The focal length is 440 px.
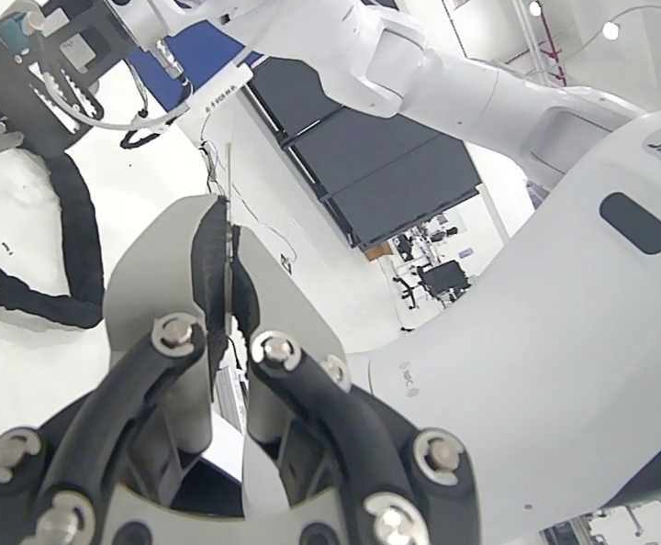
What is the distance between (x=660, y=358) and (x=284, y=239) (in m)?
3.06

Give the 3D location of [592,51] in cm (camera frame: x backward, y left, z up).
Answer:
(-612.9, -341.0, 287.8)

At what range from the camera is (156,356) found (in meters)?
0.08

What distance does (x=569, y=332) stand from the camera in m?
0.38

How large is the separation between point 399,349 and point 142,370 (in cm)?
43.5

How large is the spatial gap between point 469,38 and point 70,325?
765.5cm

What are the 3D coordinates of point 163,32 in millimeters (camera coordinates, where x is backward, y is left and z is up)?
(-270, 110, 164)

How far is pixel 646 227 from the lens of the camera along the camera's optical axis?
1.192ft

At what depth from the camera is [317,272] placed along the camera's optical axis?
372.4 centimetres

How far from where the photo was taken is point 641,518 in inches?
194.19

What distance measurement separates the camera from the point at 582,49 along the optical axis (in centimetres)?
623.5

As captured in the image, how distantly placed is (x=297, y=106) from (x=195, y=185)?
3.65 meters

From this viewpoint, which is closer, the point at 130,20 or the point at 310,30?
the point at 130,20

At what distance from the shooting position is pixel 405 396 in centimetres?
44.7

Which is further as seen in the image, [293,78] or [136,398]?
[293,78]

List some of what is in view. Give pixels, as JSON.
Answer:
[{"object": "key", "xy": [228, 202]}]

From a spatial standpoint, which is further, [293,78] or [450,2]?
[450,2]

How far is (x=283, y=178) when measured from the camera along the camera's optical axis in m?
4.13
